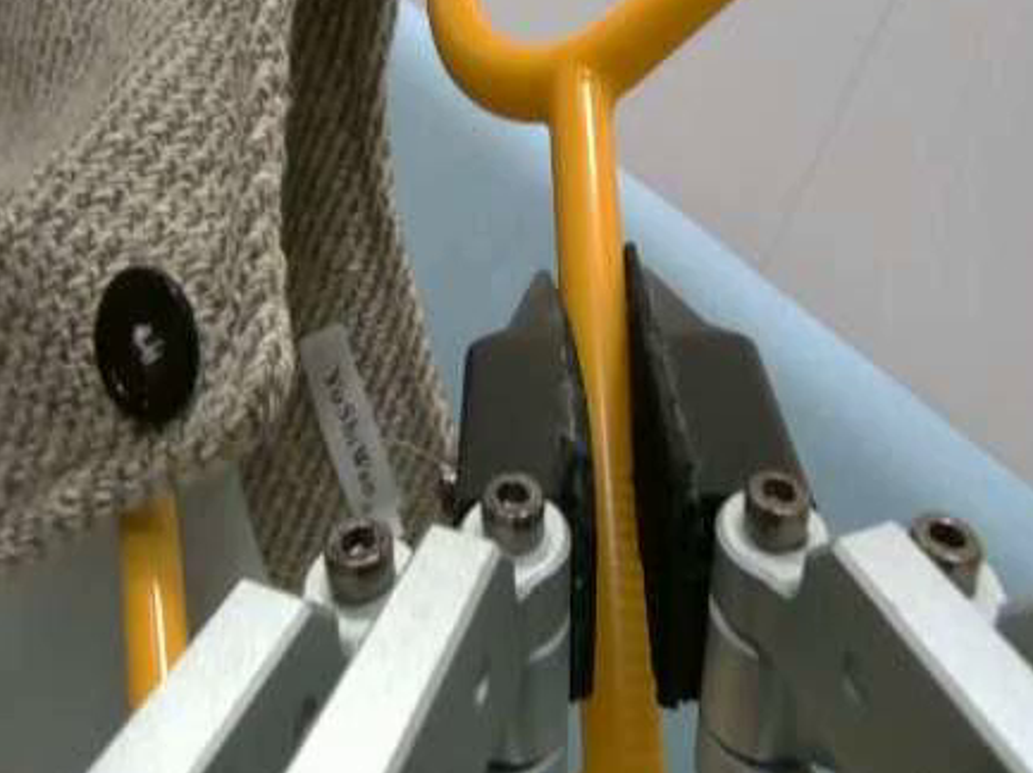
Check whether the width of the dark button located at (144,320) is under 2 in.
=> yes
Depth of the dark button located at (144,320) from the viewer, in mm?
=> 136 mm
